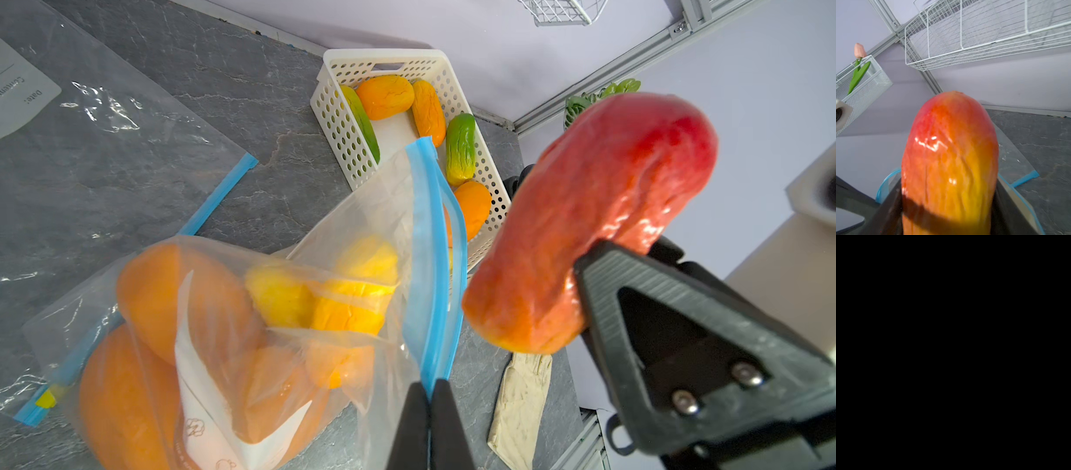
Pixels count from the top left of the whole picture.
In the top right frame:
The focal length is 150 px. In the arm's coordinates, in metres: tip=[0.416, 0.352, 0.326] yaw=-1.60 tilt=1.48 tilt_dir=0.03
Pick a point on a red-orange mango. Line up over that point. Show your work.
Red-orange mango: at (951, 151)
Going straight down, the gripper lands at: (946, 187)
Error right in the image ≈ 0.022 m
Error up in the image ≈ -0.007 m, after correcting for the viewing angle (in raw pixels, the point is above the landing spot)
Image right, in the arm's axes = (cos(yaw), sin(yaw)) = (cos(-1.60), sin(-1.60)) = (-0.029, -1.000)
Image up, in the arm's axes = (-sin(yaw), cos(yaw)) = (1.000, -0.029)
Move = error right * image right + error up * image up = 0.022 * (-0.029, -1.000) + (-0.007) * (1.000, -0.029) = (-0.008, -0.022) m
Target = tip + move = (0.416, 0.352) + (-0.008, -0.022) = (0.408, 0.330) m
Distance to move = sqrt((-0.008)^2 + (-0.022)^2) = 0.023 m
Lined up before moving (within 0.02 m)? 0.023 >= 0.02, so no
